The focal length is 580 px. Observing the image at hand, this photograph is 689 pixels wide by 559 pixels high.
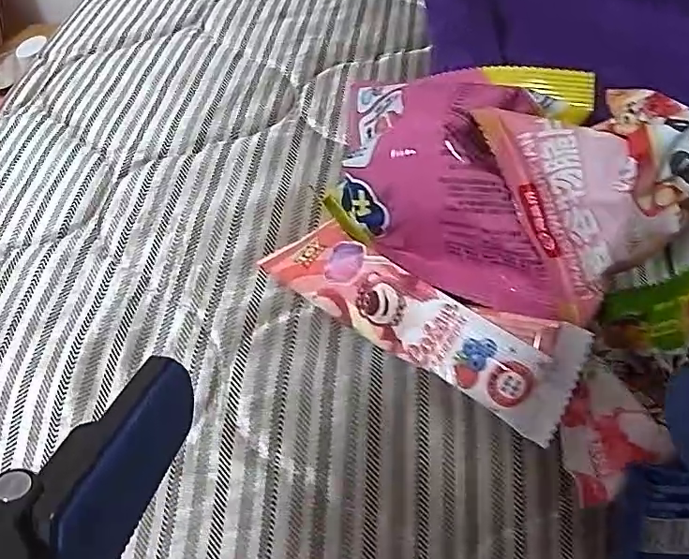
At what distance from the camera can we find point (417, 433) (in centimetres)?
18.8

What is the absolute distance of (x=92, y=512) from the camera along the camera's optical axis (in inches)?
3.04

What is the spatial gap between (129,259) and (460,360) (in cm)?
13.8

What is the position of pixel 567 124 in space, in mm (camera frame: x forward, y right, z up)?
(171, 72, 50)

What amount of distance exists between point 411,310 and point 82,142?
0.621ft

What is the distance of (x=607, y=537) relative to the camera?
0.543ft

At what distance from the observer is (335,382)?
19.9 cm

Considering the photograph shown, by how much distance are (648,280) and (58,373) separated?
0.207 m

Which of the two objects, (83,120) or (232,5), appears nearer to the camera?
(83,120)

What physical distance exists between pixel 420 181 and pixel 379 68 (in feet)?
0.454

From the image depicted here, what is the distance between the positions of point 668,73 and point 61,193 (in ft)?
1.152

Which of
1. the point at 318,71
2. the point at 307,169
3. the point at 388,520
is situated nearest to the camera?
the point at 388,520

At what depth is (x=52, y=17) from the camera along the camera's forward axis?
24.54 inches

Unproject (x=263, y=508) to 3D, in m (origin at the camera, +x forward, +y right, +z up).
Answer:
(0.174, -0.027, -0.074)

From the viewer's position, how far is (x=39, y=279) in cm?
21.8

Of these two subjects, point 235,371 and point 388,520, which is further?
point 235,371

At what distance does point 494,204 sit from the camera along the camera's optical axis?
0.583 feet

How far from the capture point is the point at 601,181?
0.156 m

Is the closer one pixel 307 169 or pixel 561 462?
pixel 561 462

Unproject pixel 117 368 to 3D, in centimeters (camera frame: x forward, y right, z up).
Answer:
(19.8, -8.3, -3.4)

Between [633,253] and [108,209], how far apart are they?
0.210 m

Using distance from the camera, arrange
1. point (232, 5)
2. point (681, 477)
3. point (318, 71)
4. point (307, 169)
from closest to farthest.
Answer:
point (681, 477) < point (307, 169) < point (318, 71) < point (232, 5)

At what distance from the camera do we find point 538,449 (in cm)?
18.3
